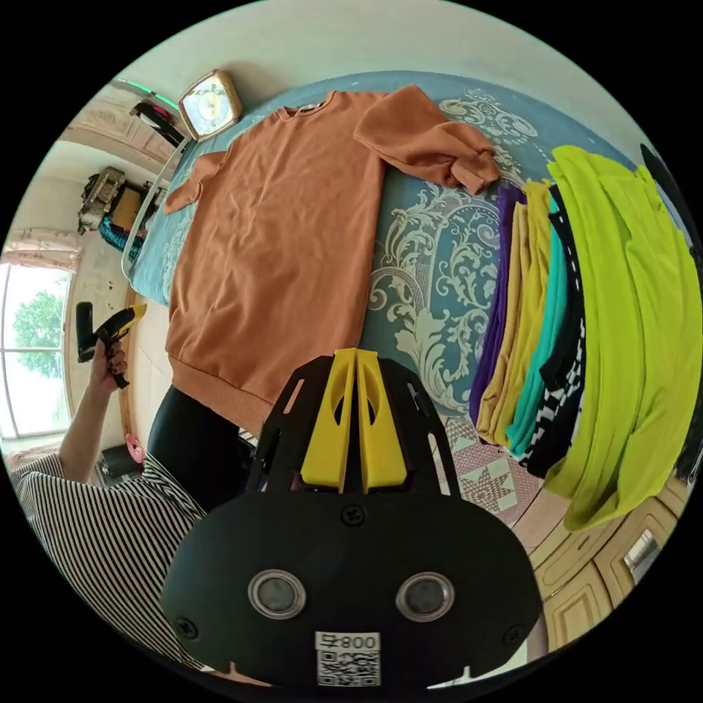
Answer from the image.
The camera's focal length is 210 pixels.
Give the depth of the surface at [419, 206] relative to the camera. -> 264 mm
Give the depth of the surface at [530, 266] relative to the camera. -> 187 mm
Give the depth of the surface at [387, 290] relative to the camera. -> 277 mm
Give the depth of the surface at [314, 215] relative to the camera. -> 310 mm
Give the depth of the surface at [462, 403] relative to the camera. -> 254 mm
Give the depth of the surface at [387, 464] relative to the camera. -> 64 mm
